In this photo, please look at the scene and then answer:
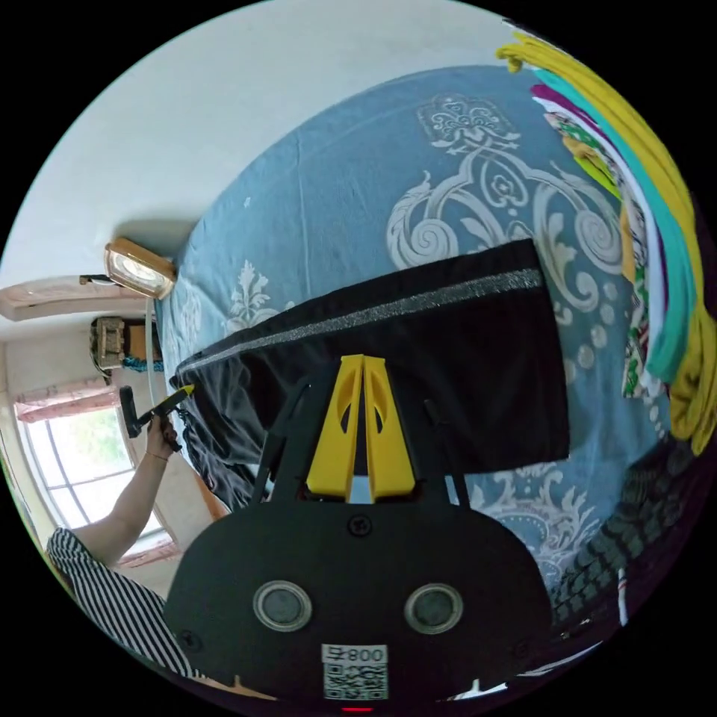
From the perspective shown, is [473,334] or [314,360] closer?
[473,334]

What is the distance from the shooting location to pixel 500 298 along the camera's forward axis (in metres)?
0.15

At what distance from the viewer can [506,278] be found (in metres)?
0.14

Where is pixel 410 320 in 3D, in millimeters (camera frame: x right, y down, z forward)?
(47, -41, 190)

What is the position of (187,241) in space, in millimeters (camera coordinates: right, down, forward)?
(-615, -437, 520)

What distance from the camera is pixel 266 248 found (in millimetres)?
291

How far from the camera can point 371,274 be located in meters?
0.21

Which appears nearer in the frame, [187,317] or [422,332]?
[422,332]

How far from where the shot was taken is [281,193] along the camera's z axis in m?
0.26

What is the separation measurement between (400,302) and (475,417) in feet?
0.41

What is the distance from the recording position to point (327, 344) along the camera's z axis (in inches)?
9.28

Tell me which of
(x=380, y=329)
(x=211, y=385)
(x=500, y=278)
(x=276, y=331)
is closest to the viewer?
(x=500, y=278)

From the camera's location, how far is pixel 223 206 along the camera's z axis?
0.37 meters

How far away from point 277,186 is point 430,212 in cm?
28.0

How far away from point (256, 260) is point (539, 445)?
0.45m

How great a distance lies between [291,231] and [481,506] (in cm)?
41.6

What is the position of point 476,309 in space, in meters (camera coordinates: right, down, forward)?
(0.098, -0.046, 0.159)

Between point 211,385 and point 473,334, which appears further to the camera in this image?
point 211,385

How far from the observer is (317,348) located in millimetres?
244

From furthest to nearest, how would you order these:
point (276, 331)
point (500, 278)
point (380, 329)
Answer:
point (276, 331) > point (380, 329) > point (500, 278)

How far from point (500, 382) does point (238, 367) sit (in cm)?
38.1

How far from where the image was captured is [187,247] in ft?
1.70

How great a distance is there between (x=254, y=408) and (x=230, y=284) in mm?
255
